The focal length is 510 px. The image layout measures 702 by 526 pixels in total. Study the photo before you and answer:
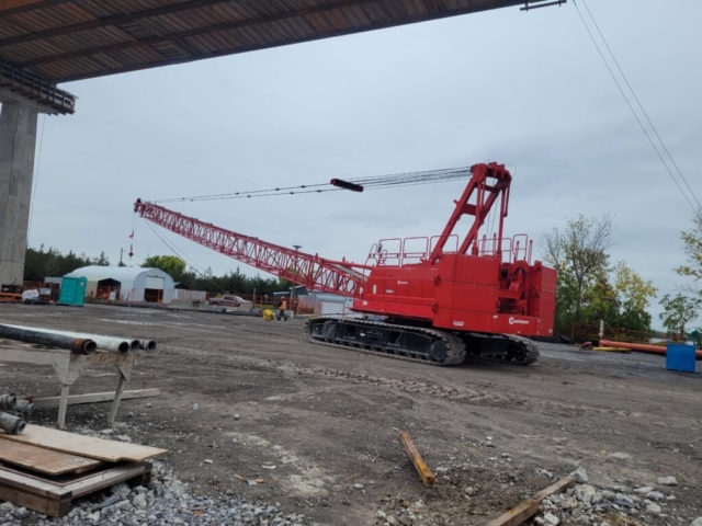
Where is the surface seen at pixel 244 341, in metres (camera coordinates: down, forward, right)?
(2.52, 16.47, -3.44)

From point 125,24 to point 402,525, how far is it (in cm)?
1763

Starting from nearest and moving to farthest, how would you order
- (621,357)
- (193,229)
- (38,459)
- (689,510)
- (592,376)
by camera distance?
(38,459) → (689,510) → (592,376) → (621,357) → (193,229)

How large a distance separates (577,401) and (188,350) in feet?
29.6

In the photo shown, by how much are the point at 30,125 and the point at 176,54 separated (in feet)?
52.7

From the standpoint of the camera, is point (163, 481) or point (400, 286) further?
point (400, 286)

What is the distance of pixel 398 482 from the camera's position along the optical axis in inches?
187

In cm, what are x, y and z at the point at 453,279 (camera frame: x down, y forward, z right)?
(47, 1402, 281)

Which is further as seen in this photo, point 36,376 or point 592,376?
point 592,376

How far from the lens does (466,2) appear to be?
44.5ft

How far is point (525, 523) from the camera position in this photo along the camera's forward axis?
4.02 metres

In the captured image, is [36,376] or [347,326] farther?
[347,326]

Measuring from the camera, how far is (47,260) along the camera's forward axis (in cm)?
6662

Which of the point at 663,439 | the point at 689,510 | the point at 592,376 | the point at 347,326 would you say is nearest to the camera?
the point at 689,510

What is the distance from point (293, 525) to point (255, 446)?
1.78m

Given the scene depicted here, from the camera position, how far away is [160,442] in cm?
530

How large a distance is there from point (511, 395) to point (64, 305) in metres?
32.4

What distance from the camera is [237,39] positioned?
54.4 ft

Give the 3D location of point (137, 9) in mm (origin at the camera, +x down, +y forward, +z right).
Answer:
(-7614, 15352, -6397)

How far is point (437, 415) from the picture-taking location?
7516mm

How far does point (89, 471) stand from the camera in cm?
394

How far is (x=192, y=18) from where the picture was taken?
15.6 meters

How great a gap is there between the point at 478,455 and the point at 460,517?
1.71 meters
